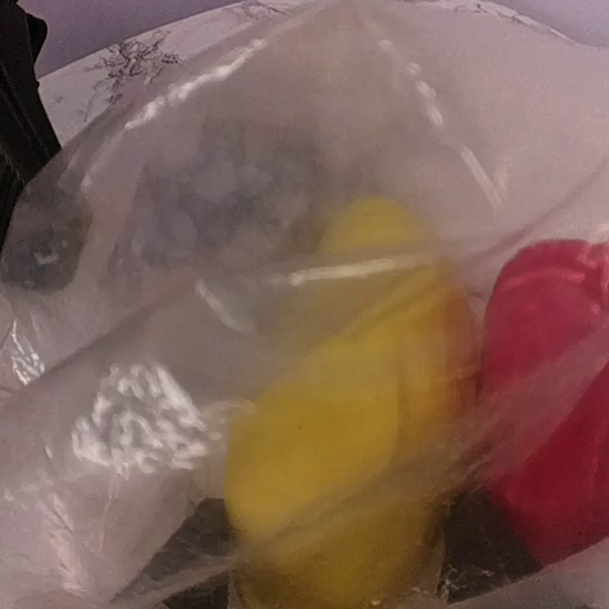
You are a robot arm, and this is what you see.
* **Up/down to aim the fingers at the bag near <264, 263> (camera frame):** Up
* **lateral gap from the fingertips to the bag near <264, 263>:** Left by 0.026 meters
* **camera depth of the bag near <264, 263>:** 0.182 meters
